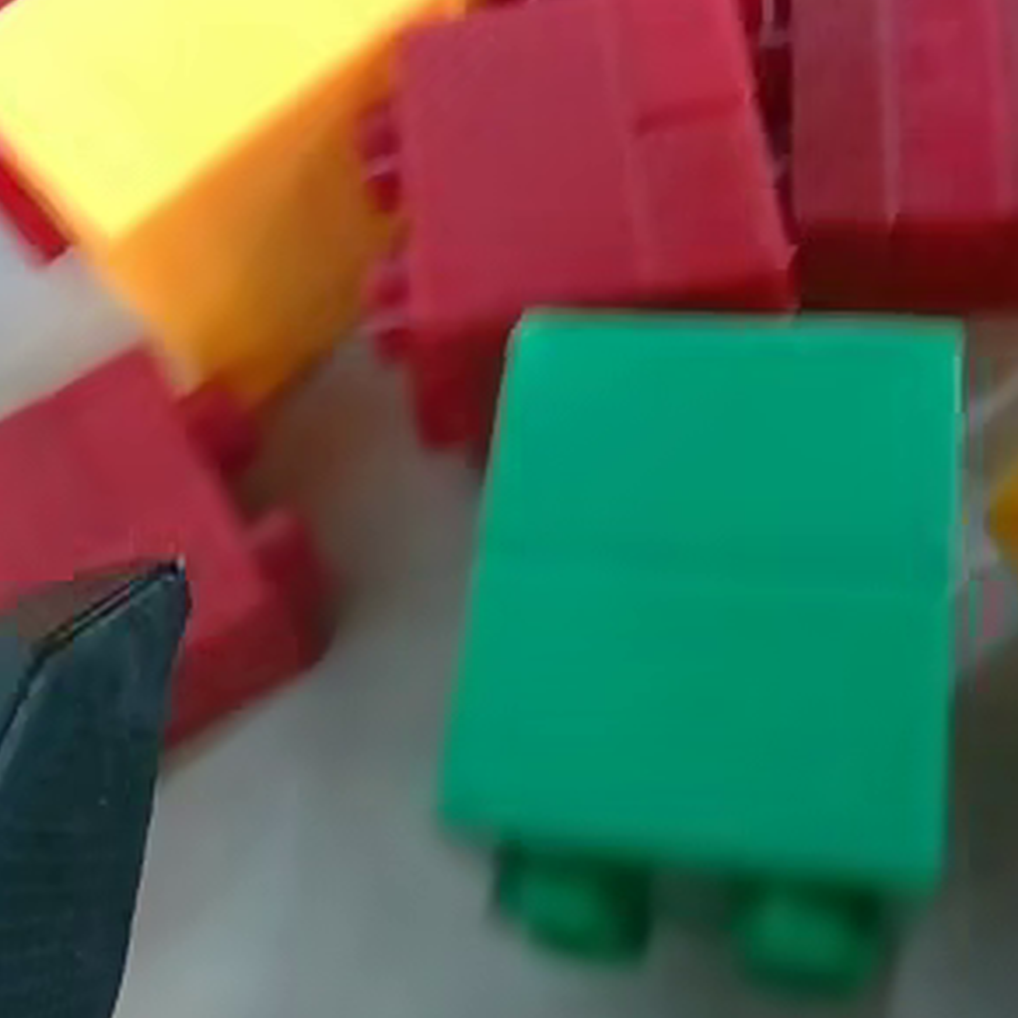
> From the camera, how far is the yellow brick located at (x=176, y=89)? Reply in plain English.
I'd estimate 4.6 inches.
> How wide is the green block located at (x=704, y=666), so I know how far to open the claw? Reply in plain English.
1.2 inches wide.
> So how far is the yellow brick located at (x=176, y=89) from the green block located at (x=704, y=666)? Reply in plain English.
It comes to 2.7 inches.
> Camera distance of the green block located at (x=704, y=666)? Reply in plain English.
That's 3.4 inches.
